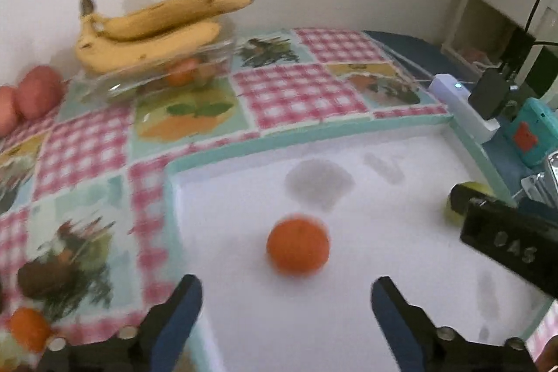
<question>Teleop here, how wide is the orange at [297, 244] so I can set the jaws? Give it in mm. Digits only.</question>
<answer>37</answer>
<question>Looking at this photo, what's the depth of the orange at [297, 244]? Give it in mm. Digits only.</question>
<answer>151</answer>
